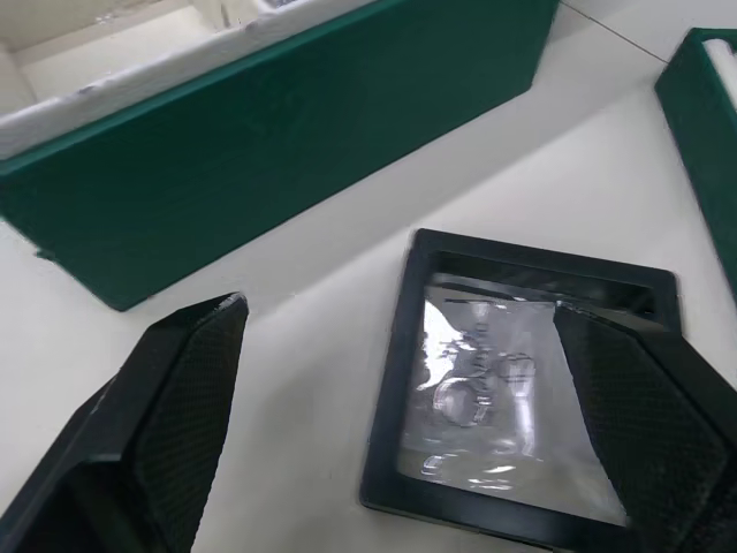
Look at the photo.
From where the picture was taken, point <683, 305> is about 13 cm away.
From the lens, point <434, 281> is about 13 cm away.
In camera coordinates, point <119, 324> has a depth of 14 cm.
